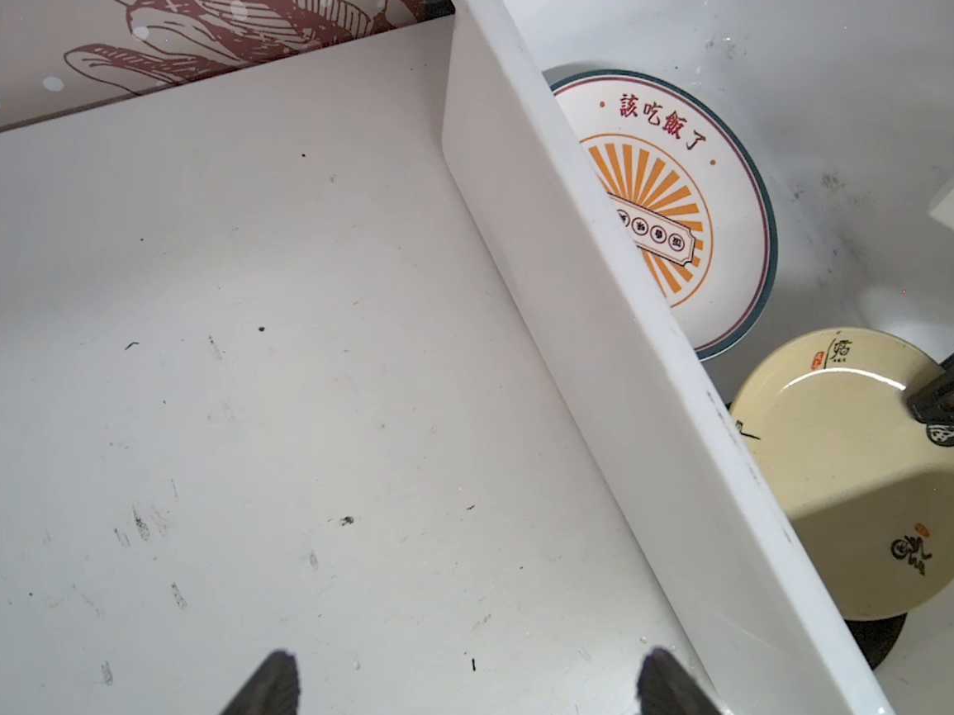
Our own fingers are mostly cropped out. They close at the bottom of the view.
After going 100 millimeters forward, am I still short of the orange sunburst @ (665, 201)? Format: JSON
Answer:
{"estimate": true}
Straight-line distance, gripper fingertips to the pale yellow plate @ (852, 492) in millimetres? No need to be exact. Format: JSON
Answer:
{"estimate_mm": 333}
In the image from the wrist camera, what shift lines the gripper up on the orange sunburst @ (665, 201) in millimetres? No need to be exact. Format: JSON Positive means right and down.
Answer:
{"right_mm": 131, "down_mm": -12}
